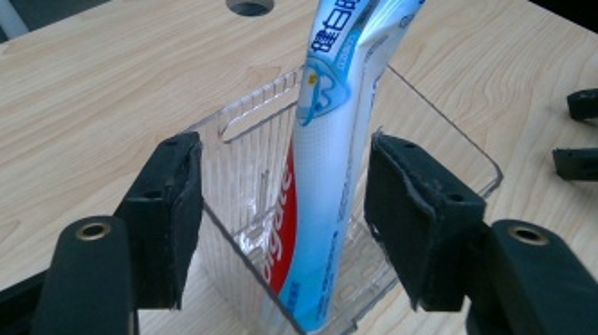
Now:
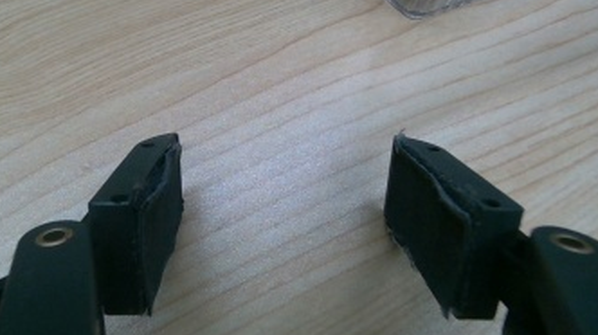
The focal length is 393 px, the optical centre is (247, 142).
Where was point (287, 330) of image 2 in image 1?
out of view
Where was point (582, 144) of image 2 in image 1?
out of view
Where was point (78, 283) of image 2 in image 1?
on the gripper
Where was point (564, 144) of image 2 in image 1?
out of view
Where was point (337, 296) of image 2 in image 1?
out of view
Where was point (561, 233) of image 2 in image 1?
on the gripper
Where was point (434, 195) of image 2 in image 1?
on the gripper
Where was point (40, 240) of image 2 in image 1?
on the gripper
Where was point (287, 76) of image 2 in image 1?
out of view
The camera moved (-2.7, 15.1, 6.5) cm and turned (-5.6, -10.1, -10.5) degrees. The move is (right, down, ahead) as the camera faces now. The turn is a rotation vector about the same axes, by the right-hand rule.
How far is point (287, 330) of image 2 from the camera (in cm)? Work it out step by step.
Same point in image 1: out of view, so can't triangulate
Depth by eye: about 9.3 cm
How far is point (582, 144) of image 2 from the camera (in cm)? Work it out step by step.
Same point in image 1: out of view, so can't triangulate
Depth by eye: about 12.0 cm
